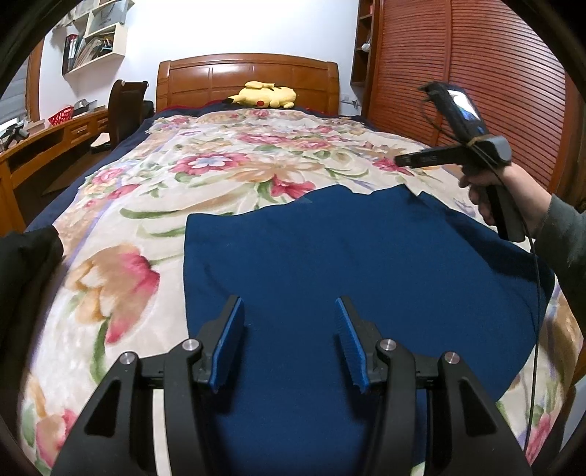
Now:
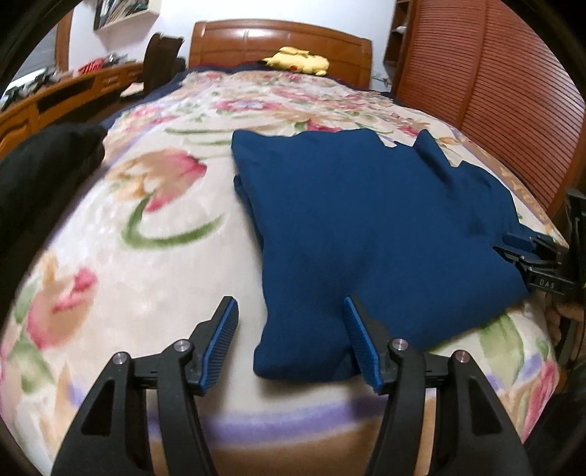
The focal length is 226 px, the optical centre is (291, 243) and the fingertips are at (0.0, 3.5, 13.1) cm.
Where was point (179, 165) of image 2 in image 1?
[132, 274]
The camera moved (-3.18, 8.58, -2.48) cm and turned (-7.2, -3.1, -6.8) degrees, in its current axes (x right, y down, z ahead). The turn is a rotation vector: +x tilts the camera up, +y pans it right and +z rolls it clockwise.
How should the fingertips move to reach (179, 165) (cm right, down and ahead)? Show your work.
Same point in image 1: (132, 274)
Lens distortion: too large to triangulate
Estimated depth ≈ 25.0 cm
Right of the camera ≈ -14.3 cm
Down from the camera ≈ -9.9 cm
Offset = (right, down, depth) − fingertips = (-14.3, -9.9, 25.0) − (0.0, 3.5, 13.1) = (-14.3, -13.4, 11.9) cm
Between the fingers? no
